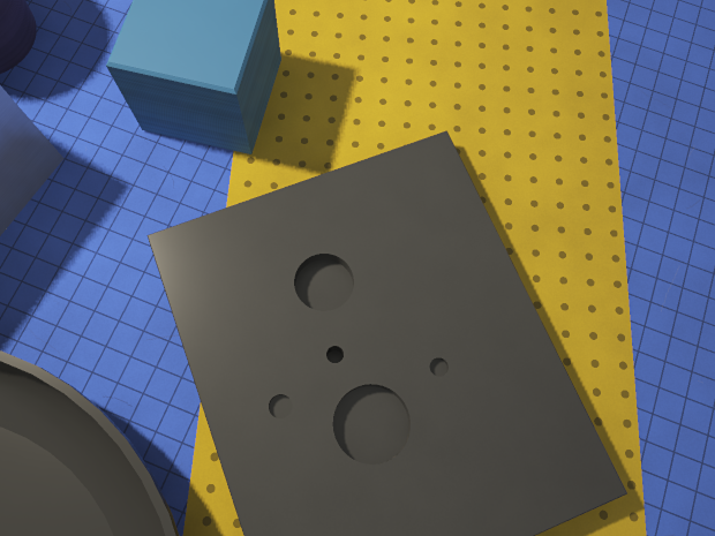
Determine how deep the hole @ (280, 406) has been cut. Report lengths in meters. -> 0.003
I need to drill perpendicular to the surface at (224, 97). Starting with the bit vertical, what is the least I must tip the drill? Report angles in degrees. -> 89
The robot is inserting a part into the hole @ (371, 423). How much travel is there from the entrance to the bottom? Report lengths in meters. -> 0.007
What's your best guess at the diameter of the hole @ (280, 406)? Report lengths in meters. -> 0.011
